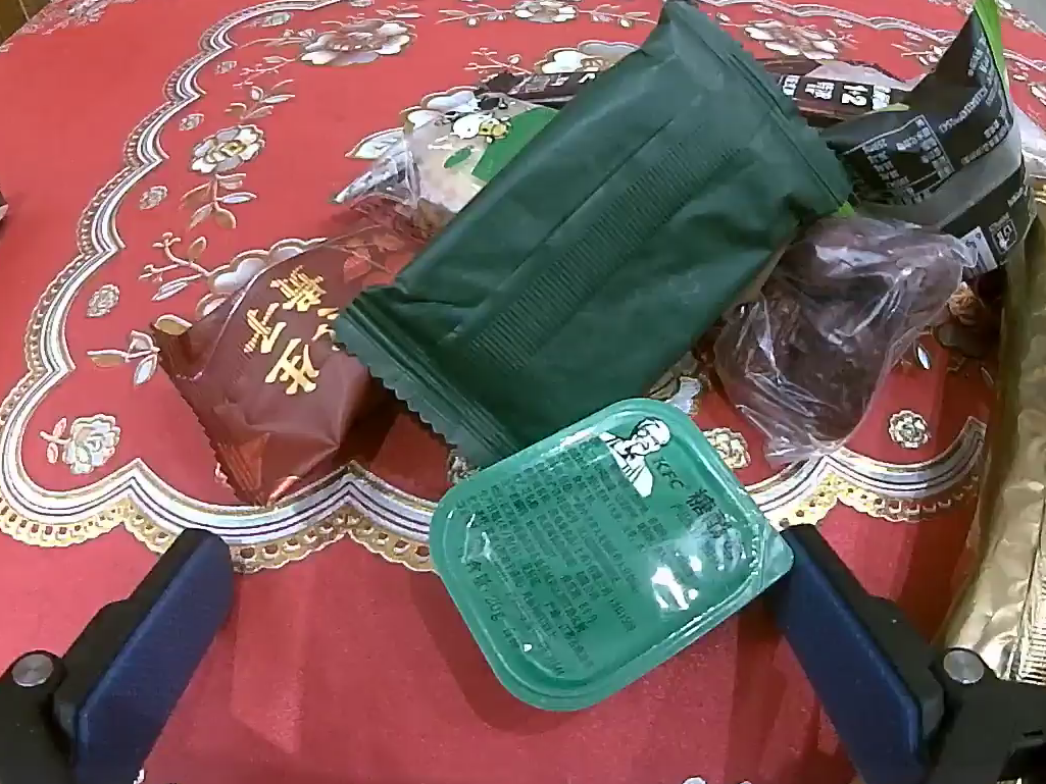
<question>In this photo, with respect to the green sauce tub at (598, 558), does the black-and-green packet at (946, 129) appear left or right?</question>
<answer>right</answer>
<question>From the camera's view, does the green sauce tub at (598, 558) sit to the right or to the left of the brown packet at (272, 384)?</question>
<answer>right</answer>
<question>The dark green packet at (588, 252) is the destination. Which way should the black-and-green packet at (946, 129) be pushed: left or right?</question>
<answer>left</answer>
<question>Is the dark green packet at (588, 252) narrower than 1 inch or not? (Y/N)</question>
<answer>N</answer>
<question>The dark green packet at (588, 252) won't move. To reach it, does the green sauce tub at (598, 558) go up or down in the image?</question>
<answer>up</answer>
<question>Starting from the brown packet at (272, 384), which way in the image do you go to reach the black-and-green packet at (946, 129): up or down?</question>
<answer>up</answer>
